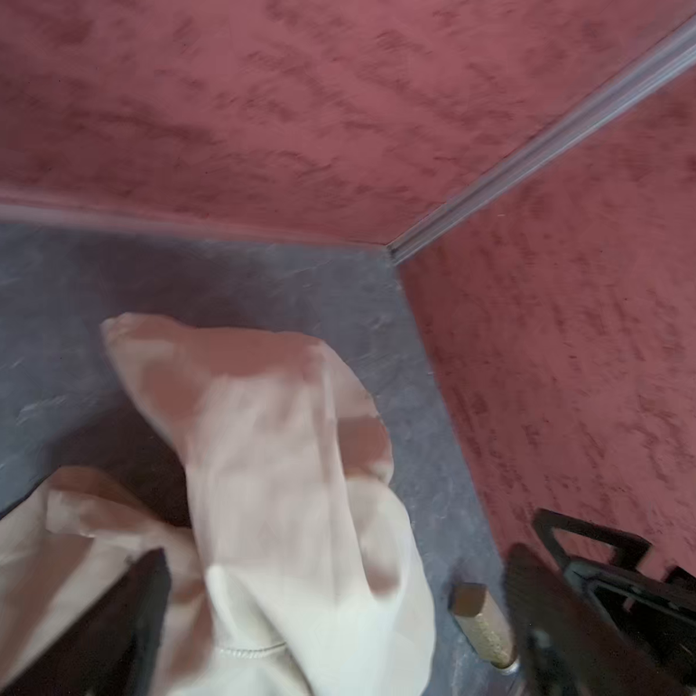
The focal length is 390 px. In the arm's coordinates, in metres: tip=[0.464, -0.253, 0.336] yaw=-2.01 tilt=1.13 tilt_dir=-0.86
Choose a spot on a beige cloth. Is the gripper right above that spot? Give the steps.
Beige cloth: at (299, 610)
Going straight down, the gripper lands at: (78, 580)
Offset right in the image ~ 0.065 m
Offset up in the image ~ -0.014 m
Image right, in the arm's axes = (cos(yaw), sin(yaw)) = (cos(-2.01), sin(-2.01)) = (-0.425, -0.905)
Image up, in the arm's axes = (-sin(yaw), cos(yaw)) = (0.905, -0.425)
Move = offset right * image right + offset up * image up = 0.065 * (-0.425, -0.905) + (-0.014) * (0.905, -0.425) = (-0.040, -0.053) m
Target = tip + move = (0.464, -0.253) + (-0.040, -0.053) = (0.424, -0.306) m
Distance to move = sqrt((-0.040)**2 + (-0.053)**2) = 0.066 m
Lined up (within 0.02 m)? 0.066 >= 0.02, so no
